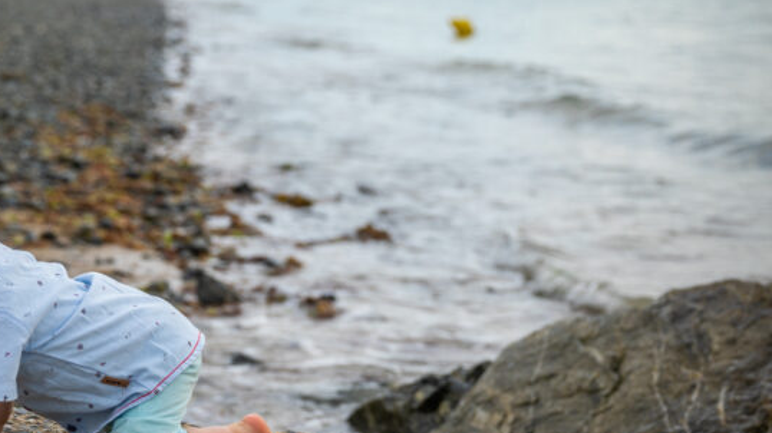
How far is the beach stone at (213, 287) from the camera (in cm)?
612.1
